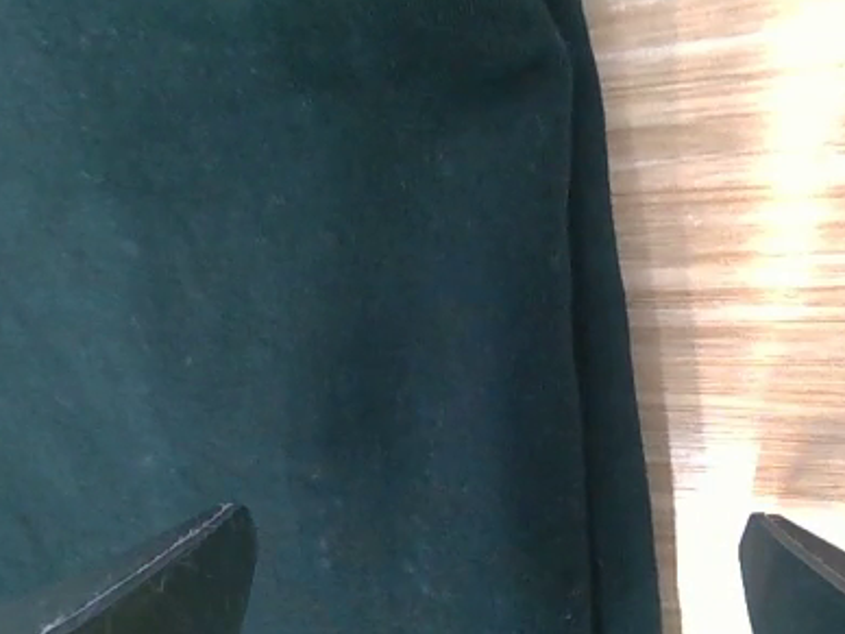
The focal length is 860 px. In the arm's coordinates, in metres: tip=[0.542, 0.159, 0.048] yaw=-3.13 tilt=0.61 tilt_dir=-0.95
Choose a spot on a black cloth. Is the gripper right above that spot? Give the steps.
Black cloth: at (210, 201)
Going straight down, the gripper lands at: (492, 524)
Offset right in the image: about -0.057 m
Offset up in the image: about 0.052 m
Image right, in the arm's axes = (cos(yaw), sin(yaw)) = (cos(-3.13), sin(-3.13)) = (-1.000, -0.012)
Image up, in the arm's axes = (-sin(yaw), cos(yaw)) = (0.012, -1.000)
Move = offset right * image right + offset up * image up = -0.057 * (-1.000, -0.012) + 0.052 * (0.012, -1.000) = (0.058, -0.051) m
Goal = tip + move = (0.542, 0.159) + (0.058, -0.051) = (0.600, 0.108) m
Length of the move = sqrt(0.058^2 + (-0.051)^2) = 0.077 m
Lined up (within 0.02 m)? 0.077 >= 0.02, so no
